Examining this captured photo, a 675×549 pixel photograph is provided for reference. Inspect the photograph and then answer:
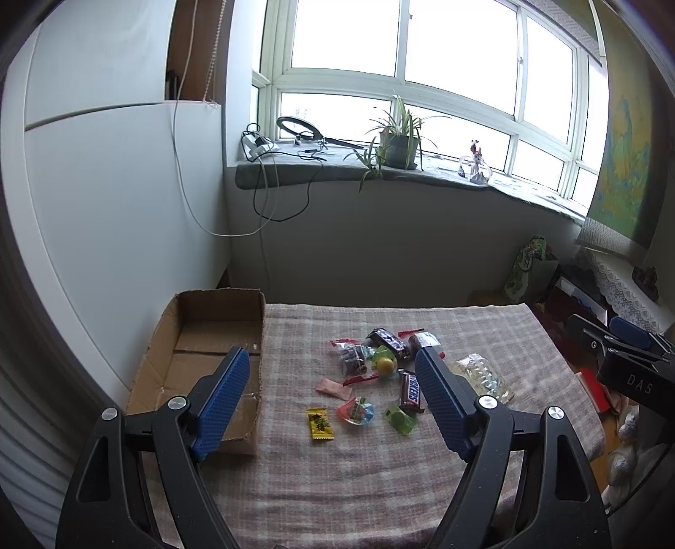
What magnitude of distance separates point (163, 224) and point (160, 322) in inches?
7.57

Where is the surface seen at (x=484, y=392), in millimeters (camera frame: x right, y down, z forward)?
(220, 162, 305)

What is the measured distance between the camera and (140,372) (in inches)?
10.23

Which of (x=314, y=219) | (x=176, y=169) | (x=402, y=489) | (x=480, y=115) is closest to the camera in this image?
(x=402, y=489)

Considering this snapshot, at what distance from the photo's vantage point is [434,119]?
1.258m

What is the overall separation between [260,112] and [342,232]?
0.931 meters

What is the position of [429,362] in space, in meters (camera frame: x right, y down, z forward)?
(0.041, 0.035, 0.102)

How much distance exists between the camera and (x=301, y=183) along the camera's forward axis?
2.368ft

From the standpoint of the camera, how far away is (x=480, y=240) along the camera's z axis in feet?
2.778

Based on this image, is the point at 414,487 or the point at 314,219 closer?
the point at 414,487

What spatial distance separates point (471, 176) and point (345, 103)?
2.830 feet

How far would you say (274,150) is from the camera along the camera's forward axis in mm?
799

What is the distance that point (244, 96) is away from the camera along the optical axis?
2.346 ft

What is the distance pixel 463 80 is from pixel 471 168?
0.880 metres

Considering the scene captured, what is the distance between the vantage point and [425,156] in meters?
1.175

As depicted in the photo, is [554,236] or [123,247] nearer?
[123,247]

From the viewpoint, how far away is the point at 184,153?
0.440 m

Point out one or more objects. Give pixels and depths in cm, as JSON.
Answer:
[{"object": "yellow sachet", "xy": [319, 423], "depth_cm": 29.4}, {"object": "open cardboard box", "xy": [203, 338], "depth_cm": 39.3}]
